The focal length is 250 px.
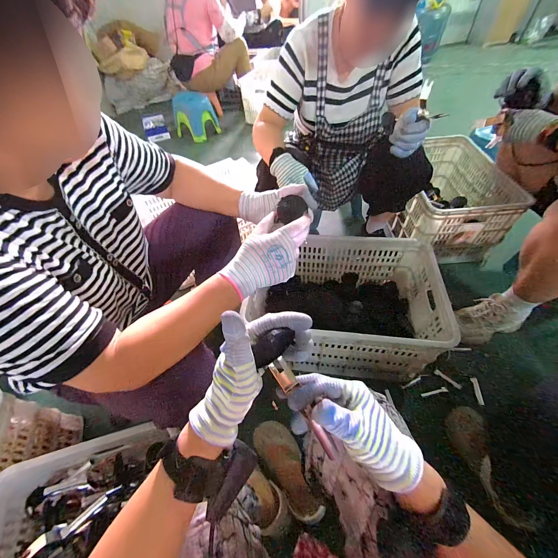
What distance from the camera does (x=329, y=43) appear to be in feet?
2.408

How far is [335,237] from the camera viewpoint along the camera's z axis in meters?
0.835

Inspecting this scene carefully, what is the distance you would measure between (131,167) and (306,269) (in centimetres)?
62.1

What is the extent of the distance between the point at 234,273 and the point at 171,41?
8.133 ft

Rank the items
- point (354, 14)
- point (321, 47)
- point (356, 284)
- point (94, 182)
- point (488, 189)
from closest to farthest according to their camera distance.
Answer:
point (94, 182), point (354, 14), point (321, 47), point (356, 284), point (488, 189)

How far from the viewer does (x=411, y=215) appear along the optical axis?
1040 millimetres

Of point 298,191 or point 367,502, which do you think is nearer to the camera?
point 367,502

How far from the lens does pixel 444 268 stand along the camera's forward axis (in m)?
1.138

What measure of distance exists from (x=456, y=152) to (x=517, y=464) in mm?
1307

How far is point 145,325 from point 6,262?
166 millimetres

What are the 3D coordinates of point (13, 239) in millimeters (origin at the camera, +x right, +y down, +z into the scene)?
(-336, -49, 318)

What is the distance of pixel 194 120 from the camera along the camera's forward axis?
1.975m

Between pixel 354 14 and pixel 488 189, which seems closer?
pixel 354 14

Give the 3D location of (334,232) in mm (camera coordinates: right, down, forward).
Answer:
(293, -244, 1337)

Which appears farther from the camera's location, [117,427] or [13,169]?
[117,427]

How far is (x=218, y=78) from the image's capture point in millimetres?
2181

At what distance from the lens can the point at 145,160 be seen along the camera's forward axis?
54.1 cm

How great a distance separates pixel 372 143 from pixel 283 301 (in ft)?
2.164

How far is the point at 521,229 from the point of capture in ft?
3.307

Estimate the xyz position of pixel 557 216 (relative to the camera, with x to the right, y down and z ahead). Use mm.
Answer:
(714, -159, 653)

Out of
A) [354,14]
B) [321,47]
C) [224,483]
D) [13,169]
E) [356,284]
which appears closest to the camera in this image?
[224,483]

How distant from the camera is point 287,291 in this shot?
995mm

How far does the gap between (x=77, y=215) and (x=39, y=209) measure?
68 millimetres
